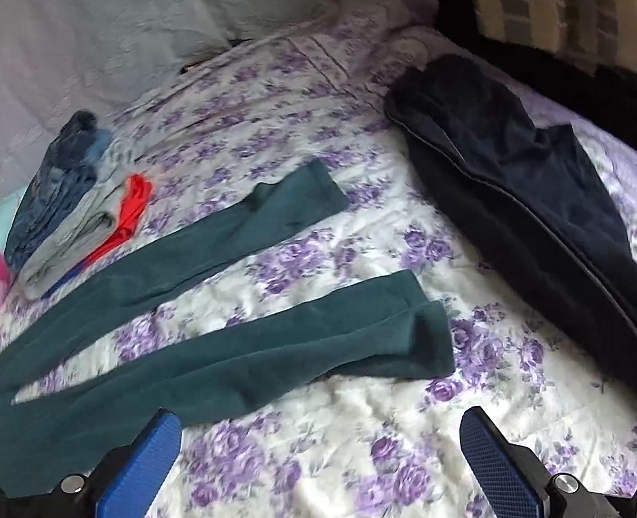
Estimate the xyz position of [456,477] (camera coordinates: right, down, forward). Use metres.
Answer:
(0.071, 0.108, 0.140)

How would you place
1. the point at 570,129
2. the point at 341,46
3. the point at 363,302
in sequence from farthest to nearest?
the point at 341,46 > the point at 570,129 > the point at 363,302

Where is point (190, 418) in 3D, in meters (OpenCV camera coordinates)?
(-0.090, 0.107, 0.209)

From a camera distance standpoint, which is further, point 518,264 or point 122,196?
point 122,196

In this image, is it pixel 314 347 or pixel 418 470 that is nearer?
pixel 418 470

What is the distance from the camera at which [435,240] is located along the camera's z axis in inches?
10.30

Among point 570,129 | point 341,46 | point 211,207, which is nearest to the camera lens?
point 570,129

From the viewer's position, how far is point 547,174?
273 mm

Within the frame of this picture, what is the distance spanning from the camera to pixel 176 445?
0.096m

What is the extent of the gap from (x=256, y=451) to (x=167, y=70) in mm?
720

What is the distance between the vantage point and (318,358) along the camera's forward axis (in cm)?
20.2

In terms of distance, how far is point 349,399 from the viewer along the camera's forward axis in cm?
19.2

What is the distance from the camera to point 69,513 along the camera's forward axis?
0.044m

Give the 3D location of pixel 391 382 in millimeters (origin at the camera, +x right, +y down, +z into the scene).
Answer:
(43, 72, 191)

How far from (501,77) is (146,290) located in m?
0.585

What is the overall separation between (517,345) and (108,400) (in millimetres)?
315

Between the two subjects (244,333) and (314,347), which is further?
(244,333)

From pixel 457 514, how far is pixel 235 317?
213 mm

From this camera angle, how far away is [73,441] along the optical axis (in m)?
0.213

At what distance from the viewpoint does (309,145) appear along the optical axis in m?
0.450

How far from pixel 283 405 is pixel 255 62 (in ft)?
2.015

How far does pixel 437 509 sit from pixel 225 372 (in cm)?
16.0

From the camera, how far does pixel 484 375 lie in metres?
0.175
